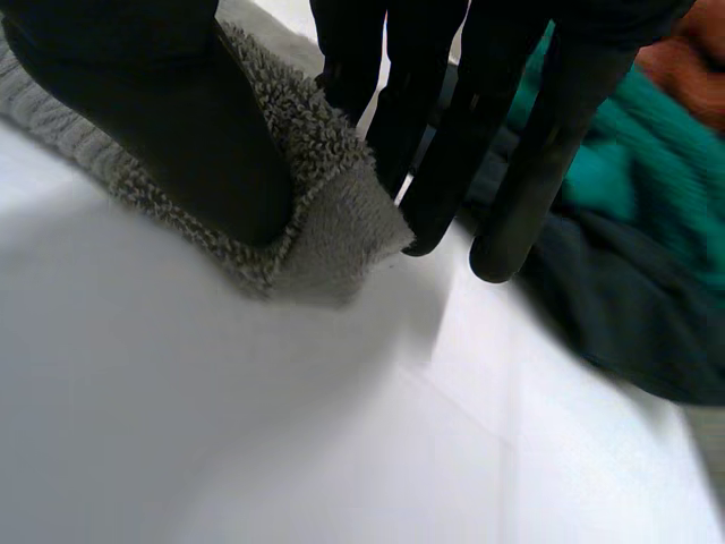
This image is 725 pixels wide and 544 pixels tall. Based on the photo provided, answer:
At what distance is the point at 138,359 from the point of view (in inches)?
3.59

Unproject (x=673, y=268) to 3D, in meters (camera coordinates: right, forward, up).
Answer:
(0.135, 0.189, 0.000)

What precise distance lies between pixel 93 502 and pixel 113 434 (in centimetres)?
1.1

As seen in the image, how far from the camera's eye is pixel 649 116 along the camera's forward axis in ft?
0.624

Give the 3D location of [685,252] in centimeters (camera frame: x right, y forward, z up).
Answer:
(14.0, 18.9, 0.7)

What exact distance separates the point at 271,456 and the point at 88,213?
70mm

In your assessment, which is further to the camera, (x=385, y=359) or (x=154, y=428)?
(x=385, y=359)

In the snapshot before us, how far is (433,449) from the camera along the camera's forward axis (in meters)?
0.124

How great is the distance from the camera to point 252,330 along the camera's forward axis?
0.370 feet

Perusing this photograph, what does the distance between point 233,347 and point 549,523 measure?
108 millimetres

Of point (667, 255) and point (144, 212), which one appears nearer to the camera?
point (144, 212)

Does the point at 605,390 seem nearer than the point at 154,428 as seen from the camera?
No

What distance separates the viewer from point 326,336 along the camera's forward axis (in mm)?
126

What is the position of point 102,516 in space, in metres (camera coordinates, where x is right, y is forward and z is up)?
(-0.044, 0.075, -0.042)

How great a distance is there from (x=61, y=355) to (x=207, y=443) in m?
0.033

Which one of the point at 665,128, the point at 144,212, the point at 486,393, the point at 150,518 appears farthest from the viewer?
the point at 665,128

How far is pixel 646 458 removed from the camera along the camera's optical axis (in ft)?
0.630

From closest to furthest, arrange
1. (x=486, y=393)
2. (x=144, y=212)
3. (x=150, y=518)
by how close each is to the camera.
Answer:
(x=150, y=518)
(x=144, y=212)
(x=486, y=393)

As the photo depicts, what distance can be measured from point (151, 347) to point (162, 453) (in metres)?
0.022

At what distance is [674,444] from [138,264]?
250 millimetres

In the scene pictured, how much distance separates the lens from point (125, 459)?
0.081 meters

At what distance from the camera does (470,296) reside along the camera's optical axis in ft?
0.614

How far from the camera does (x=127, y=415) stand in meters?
0.085
